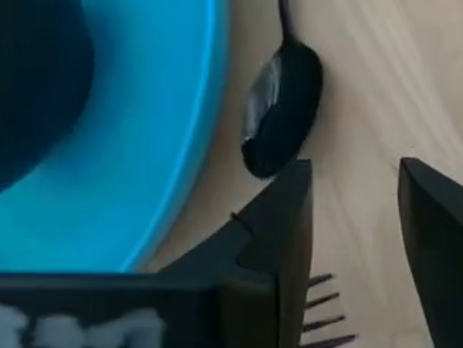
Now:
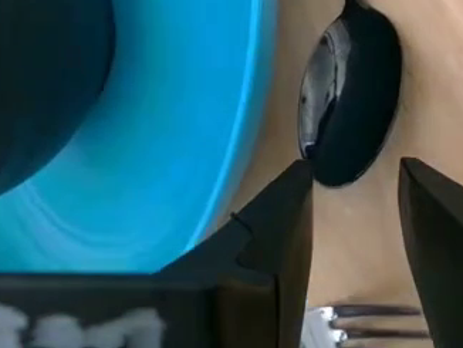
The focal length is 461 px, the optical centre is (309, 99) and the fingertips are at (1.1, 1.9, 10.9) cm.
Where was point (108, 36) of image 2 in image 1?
[88, 71]
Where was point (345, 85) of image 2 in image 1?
[275, 97]
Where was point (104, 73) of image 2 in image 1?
[81, 102]
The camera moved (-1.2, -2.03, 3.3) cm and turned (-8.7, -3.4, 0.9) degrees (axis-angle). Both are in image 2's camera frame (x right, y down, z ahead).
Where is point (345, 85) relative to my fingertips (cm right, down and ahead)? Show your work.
Match in image 1: (275, 97)
Lens distortion: small
Without the rotation = (275, 97) rotated by (8.7, 3.4, -0.9) degrees = (302, 27)
Disparity in y = 27 − 85 = -58 px
Pixels from centre = 27 − 99 = -72 px
Depth = (focal length × move down − pixels from centre × move ahead) / disparity = (461 × (-2.03) − (-72) × 3.3) / (-58) = (-935.83 − (-237.6)) / (-58) = -698.23 / (-58) = 12.0 cm
Right of the camera = (x − centre x) × depth / focal length = (345 − 309) × 12.0 / 461 = 0.9 cm
Down from the camera = (y − centre y) × depth / focal length = (85 − 99) × 12.0 / 461 = -0.4 cm
From the fingertips = (right, down, depth) − fingertips = (0.9, -0.4, 12.0) − (1.1, 1.9, 10.9) = (-0.2, -2.3, 1.1) cm
Would closing now pinch that exact spot? no
